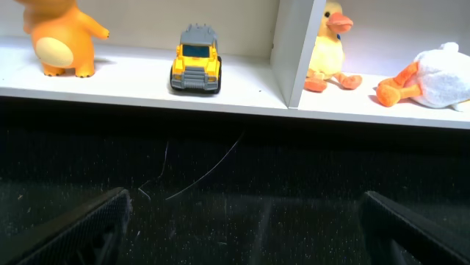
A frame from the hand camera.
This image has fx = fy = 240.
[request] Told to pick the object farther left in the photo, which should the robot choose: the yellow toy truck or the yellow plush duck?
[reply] the yellow toy truck
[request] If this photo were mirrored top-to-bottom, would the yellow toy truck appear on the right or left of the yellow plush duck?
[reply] left
